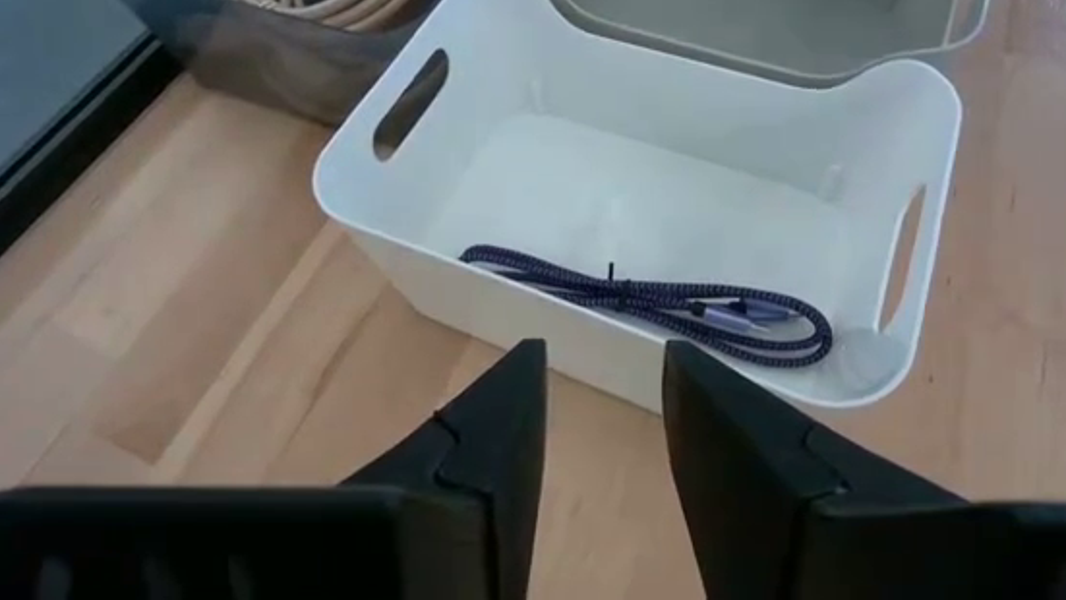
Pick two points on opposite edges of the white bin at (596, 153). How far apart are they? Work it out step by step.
Actual size: about 20.3 cm
Edges: (340, 133), (932, 269)
Apparent size = sqrt((932 - 340)^2 + (269 - 133)^2) = 607 px
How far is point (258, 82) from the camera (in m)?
0.327
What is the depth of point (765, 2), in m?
0.358
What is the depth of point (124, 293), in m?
0.291
